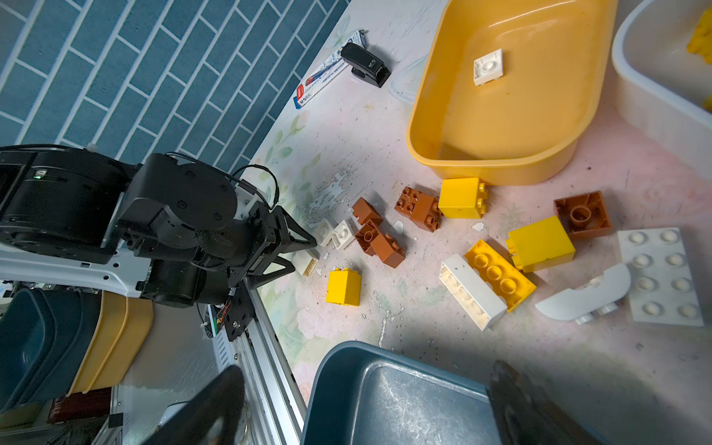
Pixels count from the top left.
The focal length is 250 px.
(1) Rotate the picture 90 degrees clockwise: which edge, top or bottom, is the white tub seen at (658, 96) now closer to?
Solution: bottom
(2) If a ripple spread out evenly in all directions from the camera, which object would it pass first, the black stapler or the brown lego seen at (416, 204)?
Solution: the brown lego
